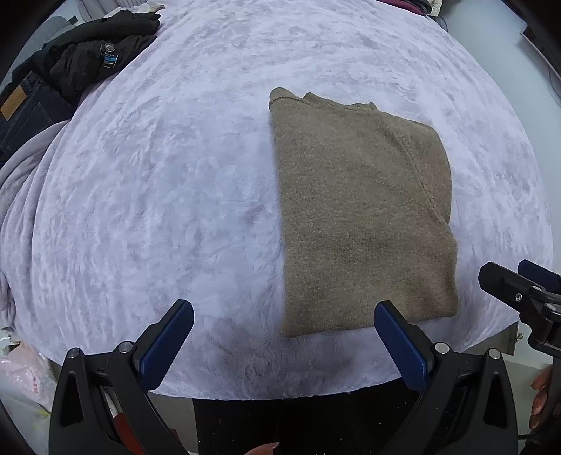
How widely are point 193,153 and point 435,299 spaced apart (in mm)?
342

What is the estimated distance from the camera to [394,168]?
0.195m

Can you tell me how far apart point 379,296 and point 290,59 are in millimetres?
398

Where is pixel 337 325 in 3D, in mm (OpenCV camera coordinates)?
(49, 77, 175)

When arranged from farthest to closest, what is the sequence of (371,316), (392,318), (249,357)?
(249,357), (371,316), (392,318)

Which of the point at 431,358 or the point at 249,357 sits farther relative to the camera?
the point at 249,357

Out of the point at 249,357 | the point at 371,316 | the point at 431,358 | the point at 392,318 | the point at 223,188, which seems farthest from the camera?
the point at 223,188

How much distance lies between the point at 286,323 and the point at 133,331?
0.207 meters

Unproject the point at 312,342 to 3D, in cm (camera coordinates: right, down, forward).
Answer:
(3.3, 11.3, 21.2)

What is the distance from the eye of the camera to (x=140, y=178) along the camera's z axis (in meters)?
0.257

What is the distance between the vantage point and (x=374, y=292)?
7.35 inches

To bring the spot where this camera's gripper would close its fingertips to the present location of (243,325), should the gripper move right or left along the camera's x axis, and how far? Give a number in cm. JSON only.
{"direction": "left", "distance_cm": 4.0}

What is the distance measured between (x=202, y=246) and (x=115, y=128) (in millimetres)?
323

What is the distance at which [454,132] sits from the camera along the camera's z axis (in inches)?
10.21

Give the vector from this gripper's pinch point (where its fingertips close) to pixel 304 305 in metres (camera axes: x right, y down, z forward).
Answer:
(0.020, 0.023, 0.046)

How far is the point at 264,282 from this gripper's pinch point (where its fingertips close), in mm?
97

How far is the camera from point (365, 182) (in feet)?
0.623

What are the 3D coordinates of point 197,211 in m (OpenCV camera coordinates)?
(-0.101, -0.032, 0.243)

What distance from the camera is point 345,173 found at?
189 mm

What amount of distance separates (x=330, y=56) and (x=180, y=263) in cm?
42.6

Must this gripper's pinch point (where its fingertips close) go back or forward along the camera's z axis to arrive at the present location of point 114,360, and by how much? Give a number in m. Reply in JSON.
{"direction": "back", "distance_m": 0.080}

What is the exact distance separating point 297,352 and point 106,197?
35.2 centimetres

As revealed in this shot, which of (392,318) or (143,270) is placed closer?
(392,318)

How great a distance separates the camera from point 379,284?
0.619 feet

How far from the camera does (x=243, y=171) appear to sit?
252 mm

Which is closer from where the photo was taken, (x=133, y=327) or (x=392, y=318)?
(x=392, y=318)

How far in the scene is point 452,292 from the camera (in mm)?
173
